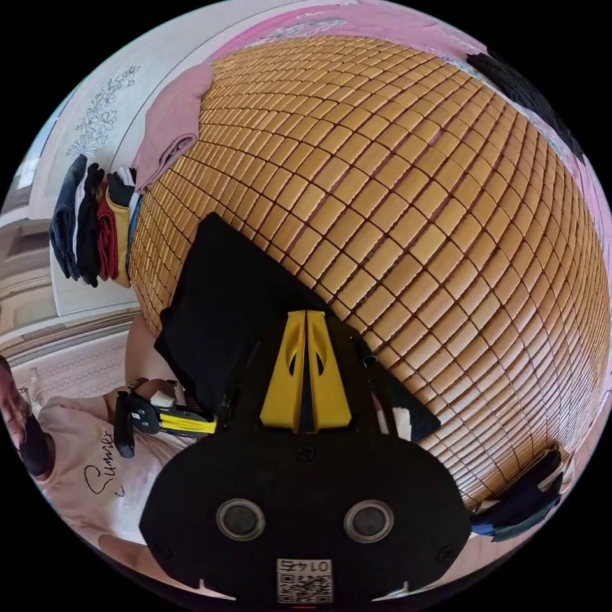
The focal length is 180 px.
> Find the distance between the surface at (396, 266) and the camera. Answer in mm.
around 154mm
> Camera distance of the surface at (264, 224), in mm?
around 187mm
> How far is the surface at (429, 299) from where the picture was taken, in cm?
around 14.8cm
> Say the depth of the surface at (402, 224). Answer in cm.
around 14.0cm
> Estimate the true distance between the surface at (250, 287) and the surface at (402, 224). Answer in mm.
around 169mm
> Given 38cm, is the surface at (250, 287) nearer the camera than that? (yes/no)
yes
